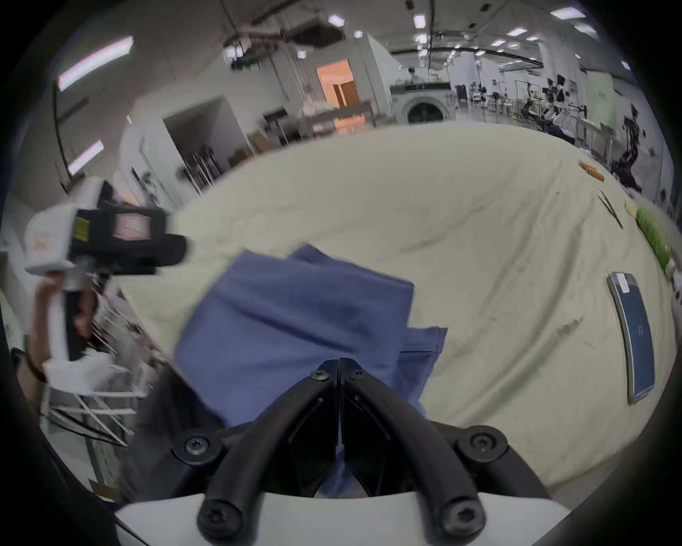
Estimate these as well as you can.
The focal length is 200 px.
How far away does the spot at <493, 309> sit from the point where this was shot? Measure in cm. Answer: About 14.0 centimeters.
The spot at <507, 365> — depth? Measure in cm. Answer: About 10.7 centimeters.
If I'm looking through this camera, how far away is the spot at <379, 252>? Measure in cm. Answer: About 22.6 centimeters.
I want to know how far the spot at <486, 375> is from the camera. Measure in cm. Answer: About 11.0 centimeters.
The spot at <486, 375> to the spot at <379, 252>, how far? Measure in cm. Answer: About 16.5 centimeters.
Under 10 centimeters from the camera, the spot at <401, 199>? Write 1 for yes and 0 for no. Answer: 0
